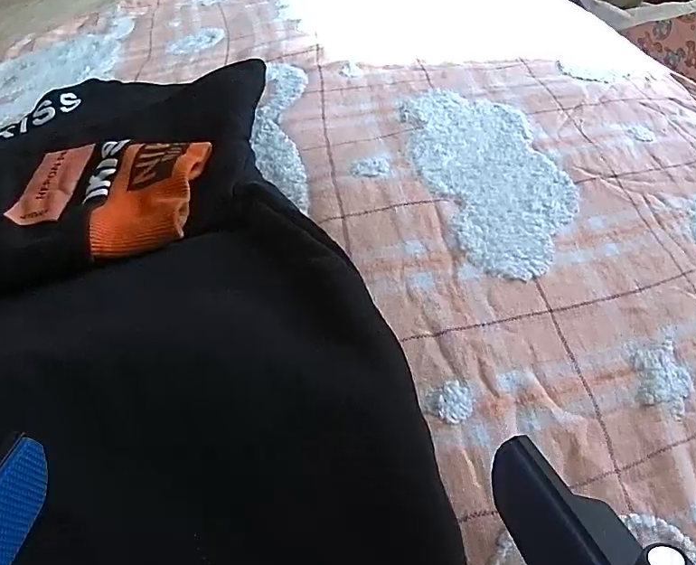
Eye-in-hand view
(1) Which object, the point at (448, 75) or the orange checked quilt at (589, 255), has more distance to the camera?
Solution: the point at (448, 75)
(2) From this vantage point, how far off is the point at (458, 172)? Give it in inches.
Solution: around 11.6 in
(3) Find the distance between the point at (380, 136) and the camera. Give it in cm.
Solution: around 32.9 cm
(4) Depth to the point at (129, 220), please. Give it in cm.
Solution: around 26.2 cm
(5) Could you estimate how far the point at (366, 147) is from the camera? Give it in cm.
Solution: around 31.9 cm
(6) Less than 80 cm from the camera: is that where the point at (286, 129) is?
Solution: yes
